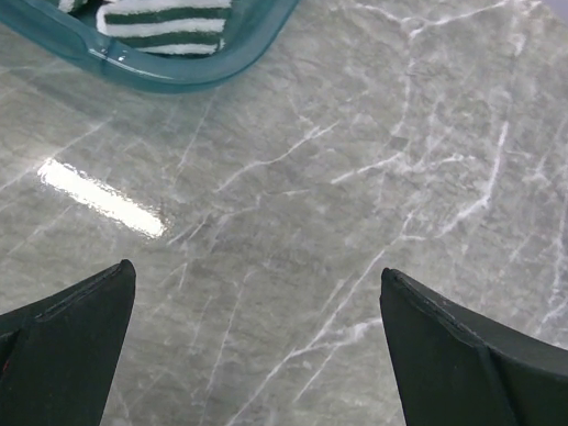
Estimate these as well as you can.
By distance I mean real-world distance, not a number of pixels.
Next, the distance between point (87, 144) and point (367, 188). Somewhere around 23.5 cm.
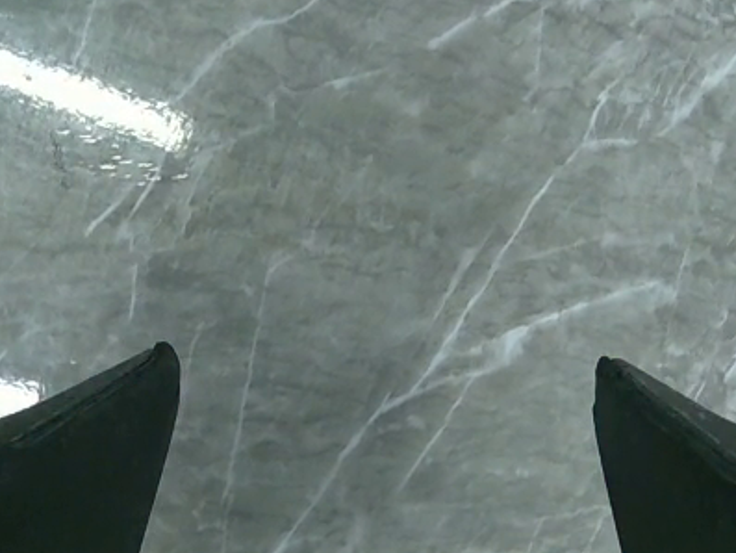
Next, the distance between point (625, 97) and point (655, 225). Somewhere around 6.2 cm.
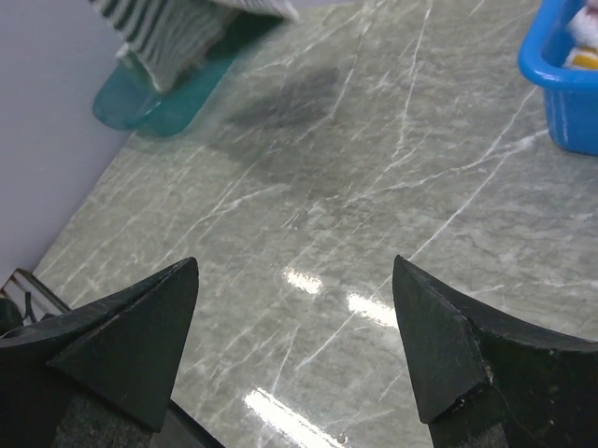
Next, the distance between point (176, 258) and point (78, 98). Somewhere around 44.8 cm.
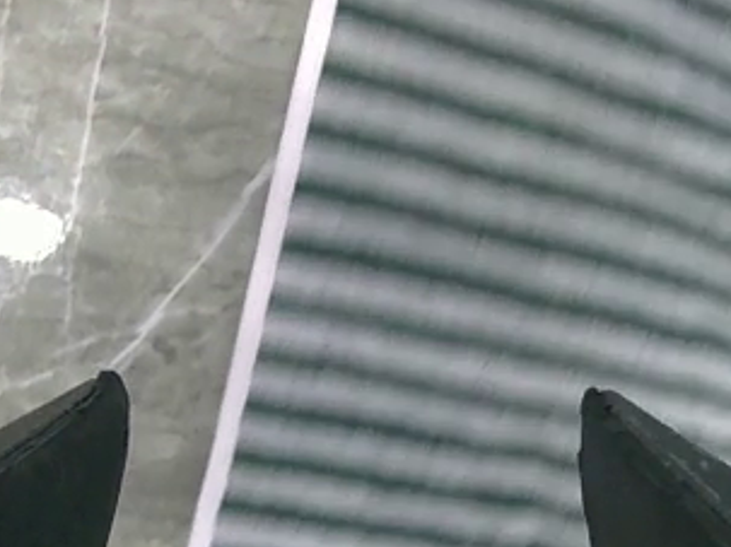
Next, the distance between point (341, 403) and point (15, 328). Somewhere around 9.3 cm.
